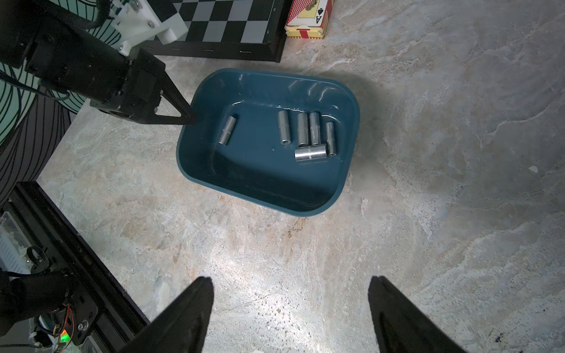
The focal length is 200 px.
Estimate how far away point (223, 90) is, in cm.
33.0
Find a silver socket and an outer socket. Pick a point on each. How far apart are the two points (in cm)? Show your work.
Silver socket: pixel (303, 116), depth ≈ 30.2 cm
Outer socket: pixel (283, 115), depth ≈ 31.0 cm
Offset in the image plane ≈ 3.0 cm
Depth offset = 31.0 - 30.2 = 0.8 cm
Distance = √(offset in the image plane² + depth offset²) = √(3.0² + 0.8²) = 3.1 cm
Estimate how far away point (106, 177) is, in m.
0.395
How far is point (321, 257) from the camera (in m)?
0.267
